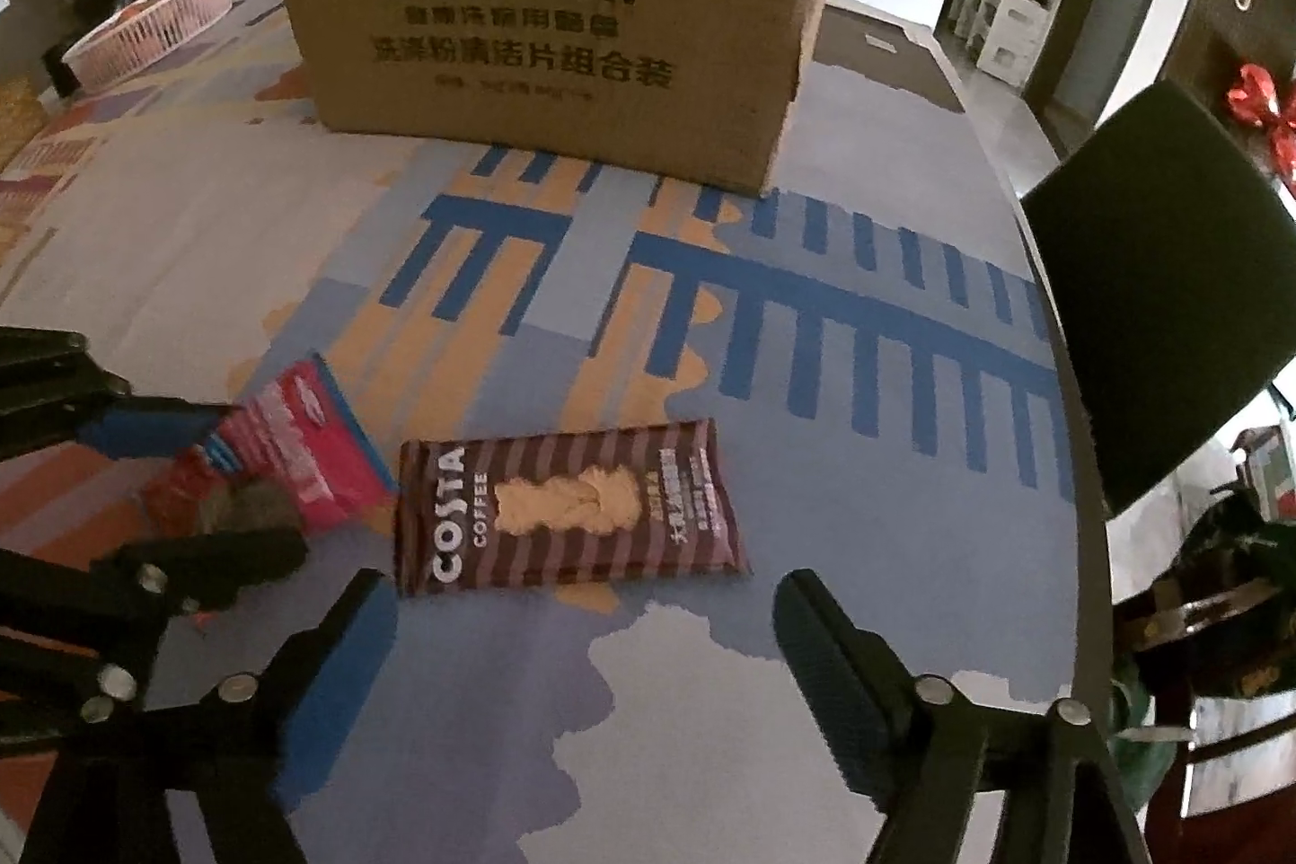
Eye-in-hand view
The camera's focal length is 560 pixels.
Would you say the brown striped Costa Coffee packet is wider than 0.03 metres?
Answer:
Yes.
Which way does the large open cardboard box at [560, 17] have to go in the picture to reach the patterned cloth at [668, 700]? Up or down?
Answer:
down
With the patterned cloth at [668, 700] as the fixed target, is the brown striped Costa Coffee packet moved down or up in the image?
Answer:
down
